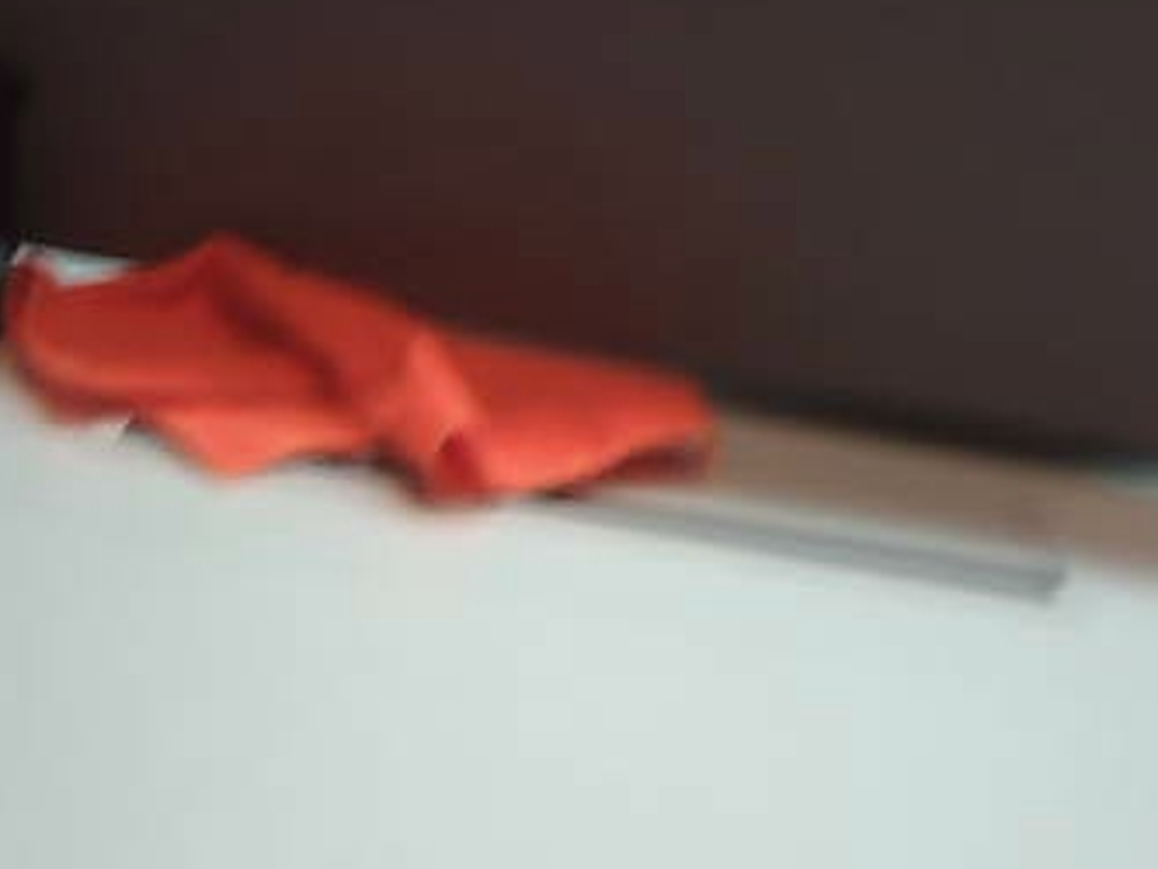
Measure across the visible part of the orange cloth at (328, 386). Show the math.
Real size: about 25.5 cm
Edges: (7, 285), (604, 473)
Apparent size = sqrt((604 - 7)^2 + (473 - 285)^2) = 626 px
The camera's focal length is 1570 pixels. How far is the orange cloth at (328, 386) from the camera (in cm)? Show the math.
Depth = focal length * real size / apparent size = 1570 * 25.5 / 626 = 64.0 cm
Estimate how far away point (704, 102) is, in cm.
64.6
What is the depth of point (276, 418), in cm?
61.5
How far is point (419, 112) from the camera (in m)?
0.653
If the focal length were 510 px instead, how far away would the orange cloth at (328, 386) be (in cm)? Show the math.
Depth = focal length * real size / apparent size = 510 * 25.5 / 626 = 20.8 cm
